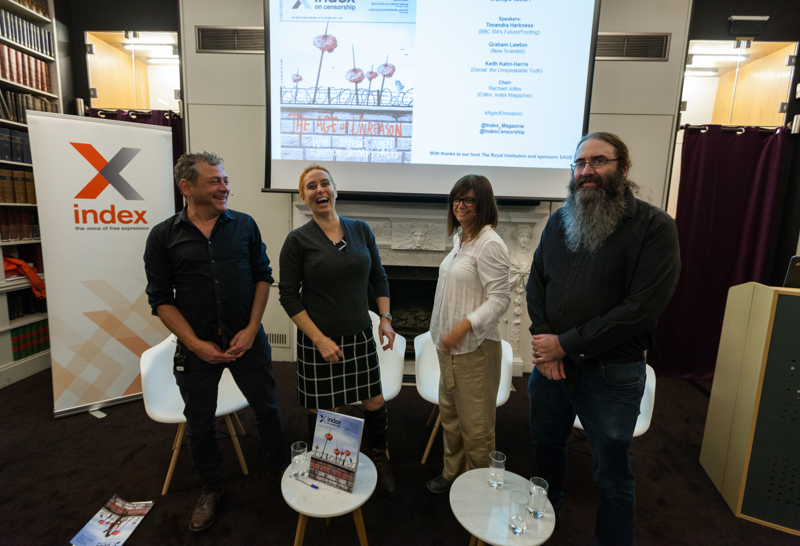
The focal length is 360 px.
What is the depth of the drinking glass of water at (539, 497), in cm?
111.6
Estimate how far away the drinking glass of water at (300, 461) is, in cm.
129.5
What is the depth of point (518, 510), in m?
1.09
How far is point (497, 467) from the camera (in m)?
1.25
